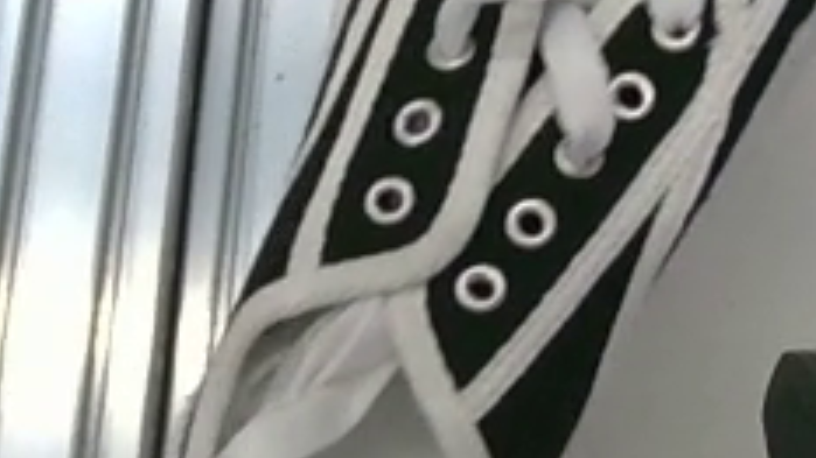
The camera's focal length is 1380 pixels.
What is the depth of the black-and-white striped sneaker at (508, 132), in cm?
25.8
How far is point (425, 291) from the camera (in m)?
0.24
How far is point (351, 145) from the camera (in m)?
0.25
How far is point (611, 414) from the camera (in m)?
0.38
